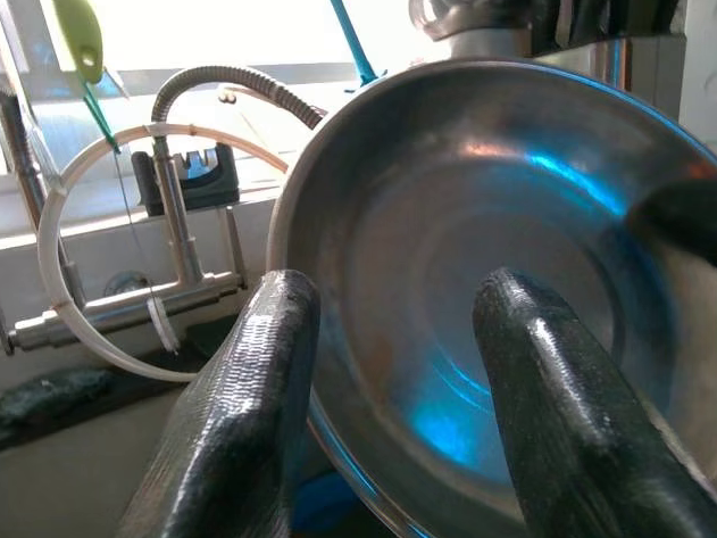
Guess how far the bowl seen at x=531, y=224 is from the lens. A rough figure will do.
194 mm

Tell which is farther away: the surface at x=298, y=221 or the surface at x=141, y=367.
the surface at x=141, y=367

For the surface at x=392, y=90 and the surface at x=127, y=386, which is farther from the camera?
the surface at x=127, y=386

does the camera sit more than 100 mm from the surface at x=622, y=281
yes

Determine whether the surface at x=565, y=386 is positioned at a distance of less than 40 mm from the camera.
no

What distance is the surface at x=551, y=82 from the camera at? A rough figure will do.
184 mm

